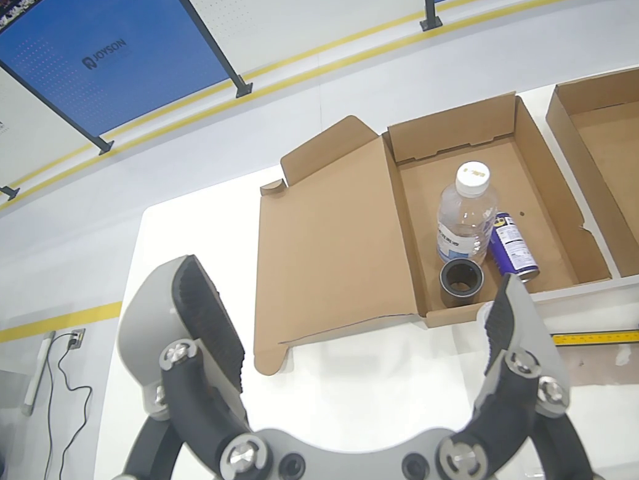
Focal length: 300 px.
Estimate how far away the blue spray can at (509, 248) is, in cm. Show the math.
Physical span ~ 4.3 cm
Opposite edges: (493, 257), (524, 241)
Apparent span = sqrt((524 - 493)**2 + (257 - 241)**2) = 35 px
Distance from the camera = focal length * physical span / apparent span = 300 * 4.3 / 35 = 36.9 cm
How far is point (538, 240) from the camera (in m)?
0.411
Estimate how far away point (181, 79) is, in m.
2.241
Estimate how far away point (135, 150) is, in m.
2.446
